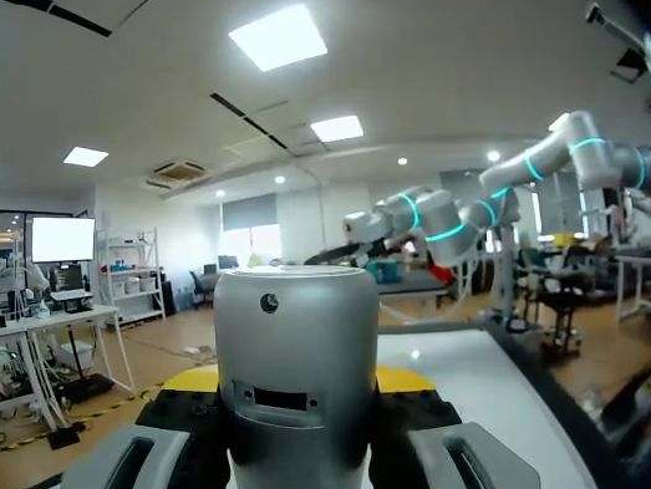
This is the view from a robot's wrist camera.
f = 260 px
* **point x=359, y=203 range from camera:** 5.33 m
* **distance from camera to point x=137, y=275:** 4.01 m
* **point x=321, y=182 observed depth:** 5.32 m
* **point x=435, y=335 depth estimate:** 0.69 m
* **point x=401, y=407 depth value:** 0.07 m
